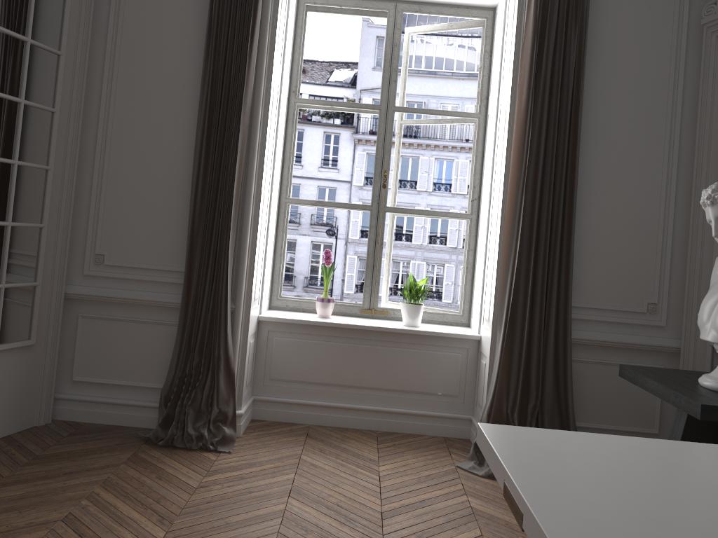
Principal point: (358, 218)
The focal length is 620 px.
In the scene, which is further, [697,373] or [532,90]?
[532,90]

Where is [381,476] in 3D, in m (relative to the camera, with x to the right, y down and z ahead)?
(0.12, 1.38, 3.31)

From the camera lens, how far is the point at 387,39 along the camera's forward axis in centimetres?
451

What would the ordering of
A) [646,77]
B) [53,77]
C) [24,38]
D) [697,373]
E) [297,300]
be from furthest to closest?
[297,300]
[646,77]
[53,77]
[24,38]
[697,373]

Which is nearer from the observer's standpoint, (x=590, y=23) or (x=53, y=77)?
(x=53, y=77)

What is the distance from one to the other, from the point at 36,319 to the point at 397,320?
2.31 meters

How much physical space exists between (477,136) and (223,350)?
7.56 feet

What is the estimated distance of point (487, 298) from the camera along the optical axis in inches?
156

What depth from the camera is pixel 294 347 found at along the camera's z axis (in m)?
4.14

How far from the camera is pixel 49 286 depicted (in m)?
3.64

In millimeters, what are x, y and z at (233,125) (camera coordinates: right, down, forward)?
(-763, -565, 3759)

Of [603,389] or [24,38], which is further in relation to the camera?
[603,389]

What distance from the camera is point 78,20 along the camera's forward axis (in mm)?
3696

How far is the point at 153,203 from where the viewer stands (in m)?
3.83

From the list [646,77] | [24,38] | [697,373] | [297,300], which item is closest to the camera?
[697,373]

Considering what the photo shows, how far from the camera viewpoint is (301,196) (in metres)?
7.32

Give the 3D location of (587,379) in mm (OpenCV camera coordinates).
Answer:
(1390, 976, 3763)

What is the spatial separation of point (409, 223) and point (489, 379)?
370 cm

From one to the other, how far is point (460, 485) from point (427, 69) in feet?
17.1

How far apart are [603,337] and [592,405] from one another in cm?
42

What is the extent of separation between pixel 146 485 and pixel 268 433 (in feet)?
3.31

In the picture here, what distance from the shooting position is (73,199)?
3.73 meters

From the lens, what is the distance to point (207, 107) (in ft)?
12.2
